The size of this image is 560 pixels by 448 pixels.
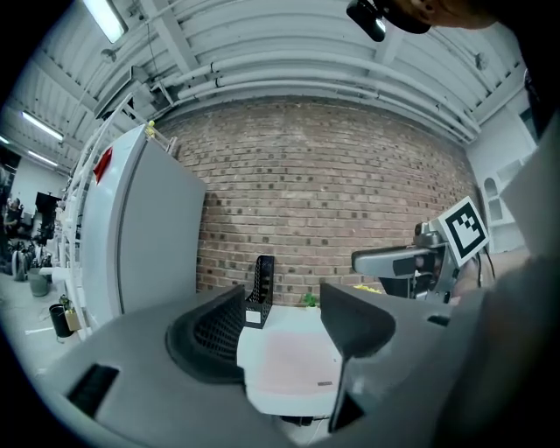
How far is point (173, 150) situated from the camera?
38.20 inches

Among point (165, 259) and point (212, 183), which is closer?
point (165, 259)

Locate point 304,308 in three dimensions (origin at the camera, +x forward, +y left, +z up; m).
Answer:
(0.698, -0.137, -0.514)

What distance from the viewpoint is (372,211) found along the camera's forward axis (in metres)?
0.78

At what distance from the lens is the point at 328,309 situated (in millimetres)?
83

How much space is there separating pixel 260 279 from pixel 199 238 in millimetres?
501

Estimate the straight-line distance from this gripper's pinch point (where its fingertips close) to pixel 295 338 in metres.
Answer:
0.53

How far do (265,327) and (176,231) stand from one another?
0.63 m

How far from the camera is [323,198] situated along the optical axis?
81.7cm

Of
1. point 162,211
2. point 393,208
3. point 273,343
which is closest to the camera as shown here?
point 273,343

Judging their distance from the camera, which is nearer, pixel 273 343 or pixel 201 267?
pixel 273 343

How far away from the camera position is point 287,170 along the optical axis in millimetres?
861

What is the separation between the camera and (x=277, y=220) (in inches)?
31.98

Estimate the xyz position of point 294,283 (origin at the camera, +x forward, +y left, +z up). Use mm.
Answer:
(748, -75, -371)

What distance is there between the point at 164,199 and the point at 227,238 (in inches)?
17.14

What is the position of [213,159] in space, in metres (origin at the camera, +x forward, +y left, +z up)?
(0.915, 0.541, 0.493)

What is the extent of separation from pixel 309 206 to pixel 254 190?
37.5cm

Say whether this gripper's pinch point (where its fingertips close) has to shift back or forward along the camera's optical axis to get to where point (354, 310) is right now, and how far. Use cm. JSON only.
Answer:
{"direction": "back", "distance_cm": 5.3}

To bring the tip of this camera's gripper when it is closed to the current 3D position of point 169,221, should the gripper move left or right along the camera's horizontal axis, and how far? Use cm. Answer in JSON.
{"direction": "left", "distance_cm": 54.3}

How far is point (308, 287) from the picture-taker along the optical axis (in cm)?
73.9

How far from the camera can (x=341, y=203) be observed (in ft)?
2.64

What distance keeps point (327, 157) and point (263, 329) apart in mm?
1088

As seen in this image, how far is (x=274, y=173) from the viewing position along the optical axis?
0.86m

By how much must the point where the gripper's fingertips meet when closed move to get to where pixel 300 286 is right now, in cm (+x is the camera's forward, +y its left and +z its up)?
(63.3, -10.4, -33.4)

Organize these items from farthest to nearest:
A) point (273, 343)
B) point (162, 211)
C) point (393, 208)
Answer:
point (393, 208) → point (162, 211) → point (273, 343)

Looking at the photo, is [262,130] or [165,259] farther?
[262,130]

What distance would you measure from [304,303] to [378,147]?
4.245 ft
